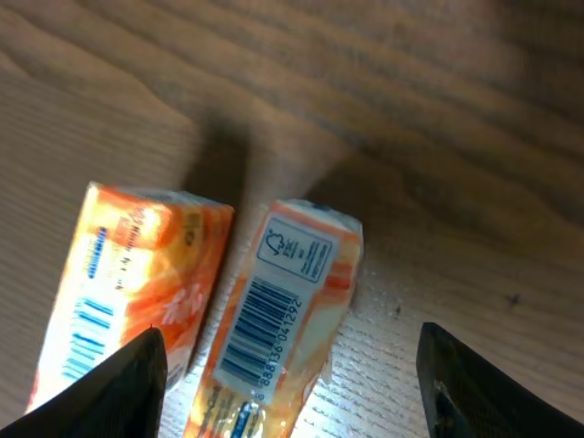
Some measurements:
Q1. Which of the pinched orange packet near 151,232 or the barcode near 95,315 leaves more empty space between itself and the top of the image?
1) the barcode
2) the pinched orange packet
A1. 1

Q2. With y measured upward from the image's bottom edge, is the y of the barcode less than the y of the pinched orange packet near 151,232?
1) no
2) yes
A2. 2

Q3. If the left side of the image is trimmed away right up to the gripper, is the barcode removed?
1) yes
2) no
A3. 1

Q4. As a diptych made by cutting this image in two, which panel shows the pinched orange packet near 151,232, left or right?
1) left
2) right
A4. 1

